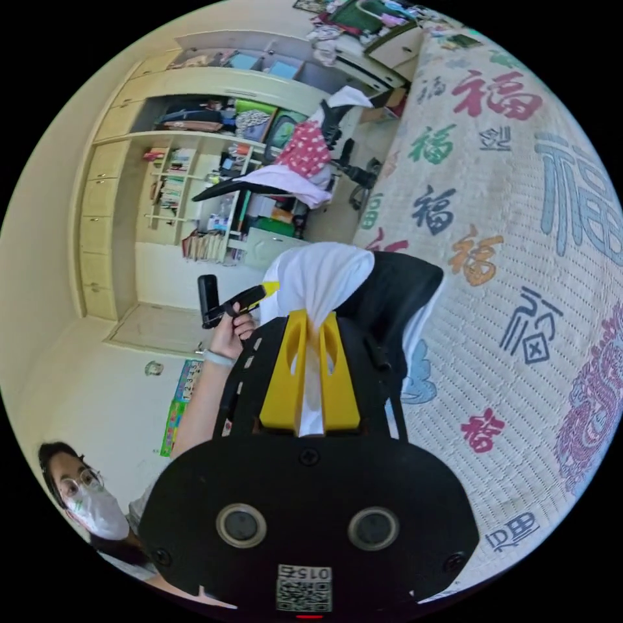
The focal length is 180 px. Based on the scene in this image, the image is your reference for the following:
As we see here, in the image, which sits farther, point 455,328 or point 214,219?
point 214,219

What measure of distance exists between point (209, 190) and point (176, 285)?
2.030m

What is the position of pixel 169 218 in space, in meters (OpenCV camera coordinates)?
(-1.704, -1.155, 1.567)

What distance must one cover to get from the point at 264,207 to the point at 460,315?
2.105 metres

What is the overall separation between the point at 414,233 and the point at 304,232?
2.065 metres

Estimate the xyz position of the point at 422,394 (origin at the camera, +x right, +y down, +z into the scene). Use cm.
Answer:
(14.5, 10.4, 20.5)

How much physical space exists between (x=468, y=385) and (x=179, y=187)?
8.542 feet

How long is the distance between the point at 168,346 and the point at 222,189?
181.6 cm

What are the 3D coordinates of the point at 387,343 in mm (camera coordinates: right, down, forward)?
(76, 28, 177)

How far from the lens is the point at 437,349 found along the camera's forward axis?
0.195 metres

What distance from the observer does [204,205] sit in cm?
161.3

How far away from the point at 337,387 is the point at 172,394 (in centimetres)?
182.6

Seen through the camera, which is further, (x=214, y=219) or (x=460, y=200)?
(x=214, y=219)

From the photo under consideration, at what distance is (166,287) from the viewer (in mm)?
2027

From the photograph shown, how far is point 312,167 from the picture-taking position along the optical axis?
55.5 cm

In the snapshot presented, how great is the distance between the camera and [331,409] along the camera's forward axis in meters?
0.062

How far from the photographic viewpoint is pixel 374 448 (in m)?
0.045

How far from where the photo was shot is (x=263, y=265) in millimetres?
1872

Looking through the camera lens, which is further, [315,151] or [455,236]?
[315,151]

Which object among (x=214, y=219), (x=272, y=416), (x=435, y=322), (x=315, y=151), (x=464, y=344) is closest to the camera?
(x=272, y=416)

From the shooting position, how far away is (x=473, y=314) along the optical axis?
0.515ft

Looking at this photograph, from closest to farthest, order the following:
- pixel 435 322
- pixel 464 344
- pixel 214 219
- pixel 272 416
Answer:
pixel 272 416 → pixel 464 344 → pixel 435 322 → pixel 214 219

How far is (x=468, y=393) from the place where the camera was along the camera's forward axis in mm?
148
